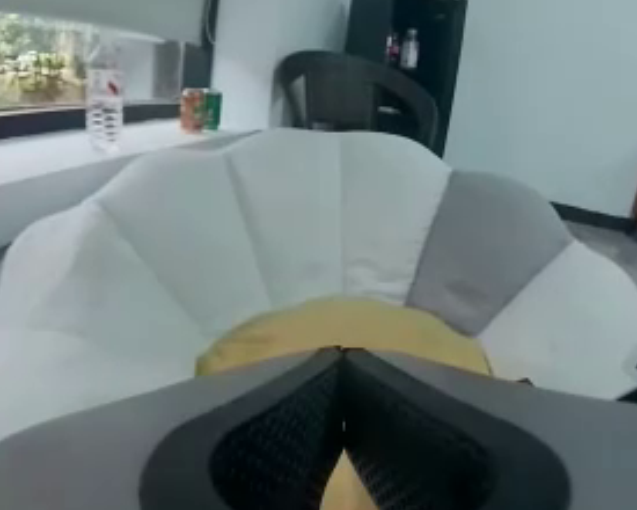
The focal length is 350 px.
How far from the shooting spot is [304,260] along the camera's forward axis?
61.9cm

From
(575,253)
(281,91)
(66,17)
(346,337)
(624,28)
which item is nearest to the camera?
(346,337)

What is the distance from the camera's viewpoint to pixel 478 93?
5.688 ft

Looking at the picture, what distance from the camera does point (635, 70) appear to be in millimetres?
1365

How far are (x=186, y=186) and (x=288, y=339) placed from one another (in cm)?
30.0

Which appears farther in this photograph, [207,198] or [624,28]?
[624,28]

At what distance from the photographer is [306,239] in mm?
629

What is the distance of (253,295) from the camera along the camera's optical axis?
0.57 meters

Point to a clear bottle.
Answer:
[103, 110]

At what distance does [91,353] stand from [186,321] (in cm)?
16.4

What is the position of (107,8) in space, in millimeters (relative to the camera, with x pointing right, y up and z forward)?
(-540, 575, 653)

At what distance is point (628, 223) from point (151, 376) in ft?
8.24

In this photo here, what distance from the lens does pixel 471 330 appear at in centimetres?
53.2

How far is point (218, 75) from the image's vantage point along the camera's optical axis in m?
1.08

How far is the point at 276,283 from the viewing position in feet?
1.96

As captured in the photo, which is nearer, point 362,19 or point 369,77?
point 369,77

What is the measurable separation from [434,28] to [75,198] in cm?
156.3

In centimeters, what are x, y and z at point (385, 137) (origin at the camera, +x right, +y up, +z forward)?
(14.7, 25.3, 72.3)
